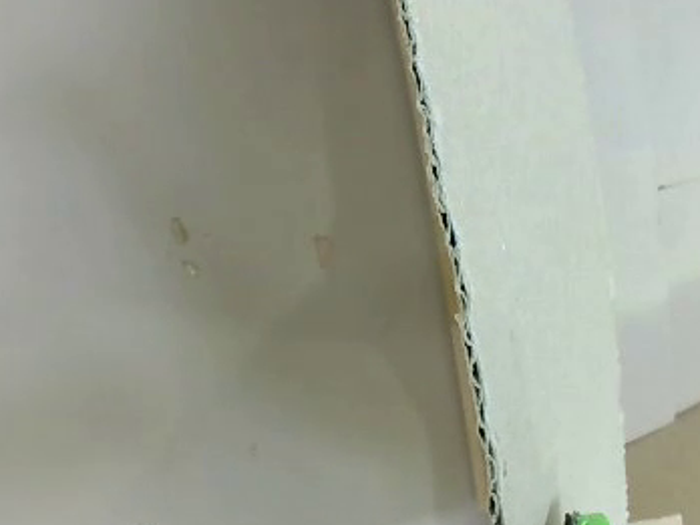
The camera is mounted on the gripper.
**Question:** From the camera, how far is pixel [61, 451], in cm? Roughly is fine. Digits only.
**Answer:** 25

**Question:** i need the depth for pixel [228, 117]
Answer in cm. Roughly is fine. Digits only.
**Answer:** 27

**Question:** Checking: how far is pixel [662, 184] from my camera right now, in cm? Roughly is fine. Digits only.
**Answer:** 35

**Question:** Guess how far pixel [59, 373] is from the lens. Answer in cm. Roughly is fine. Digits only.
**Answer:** 25

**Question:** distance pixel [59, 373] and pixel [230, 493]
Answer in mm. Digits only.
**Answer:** 85

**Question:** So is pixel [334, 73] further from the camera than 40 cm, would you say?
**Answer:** No

